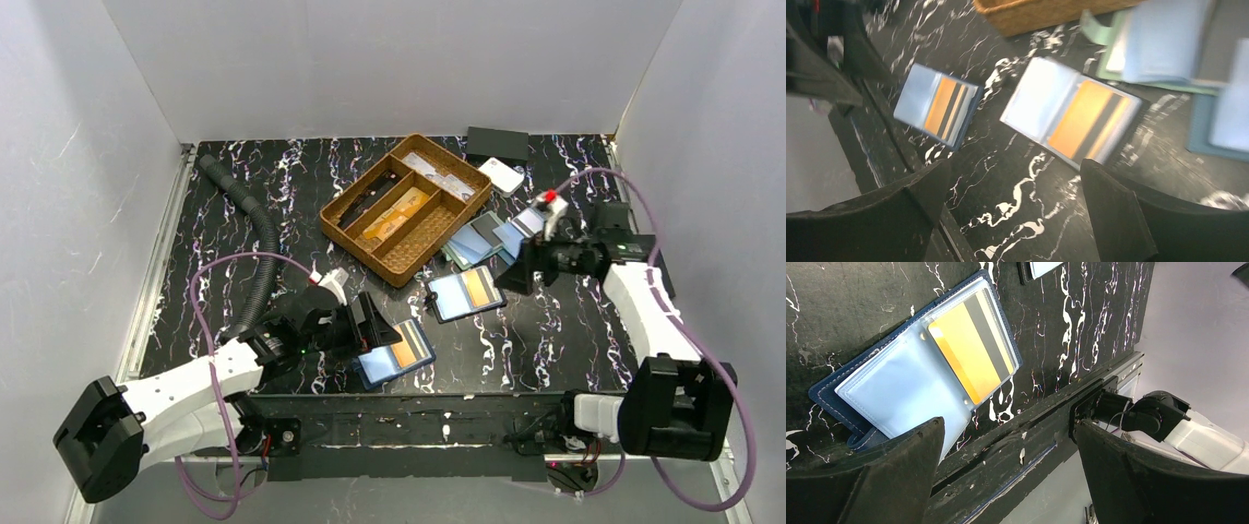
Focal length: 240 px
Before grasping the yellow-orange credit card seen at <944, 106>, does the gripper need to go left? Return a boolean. true
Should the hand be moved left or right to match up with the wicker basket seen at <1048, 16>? right
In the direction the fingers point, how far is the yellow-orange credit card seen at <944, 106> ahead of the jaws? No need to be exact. 18 cm
